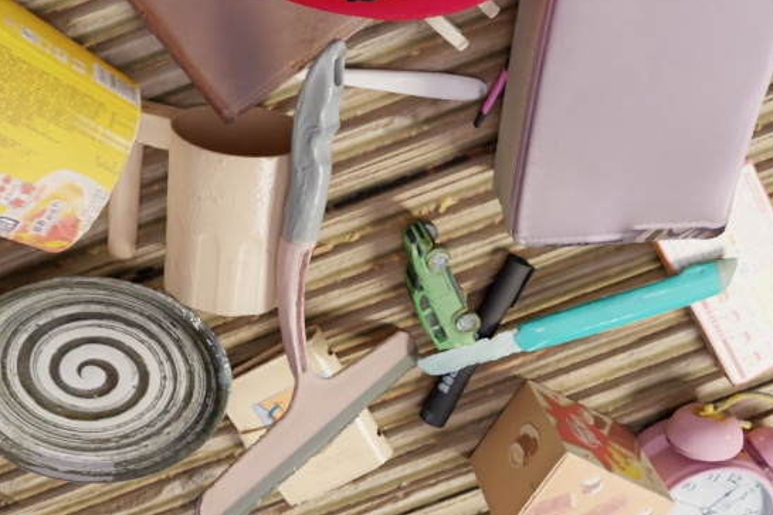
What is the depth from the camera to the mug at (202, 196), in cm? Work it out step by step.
Edge pixels: (203, 107), (203, 314)
Physical size parallel to the image plane: about 12.4 cm
Apparent size = 314 - 107 = 207 px
Focal length: about 1300 px
Depth = focal length * physical size / apparent size = 1300 * 12.4 / 207 = 77.9 cm
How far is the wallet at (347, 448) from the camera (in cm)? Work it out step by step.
Edge pixels: (267, 361), (341, 486)
Physical size parallel to the image plane: about 9.9 cm
Apparent size = sqrt((341 - 267)^2 + (486 - 361)^2) = 145 px
Depth = focal length * physical size / apparent size = 1300 * 9.9 / 145 = 88.8 cm
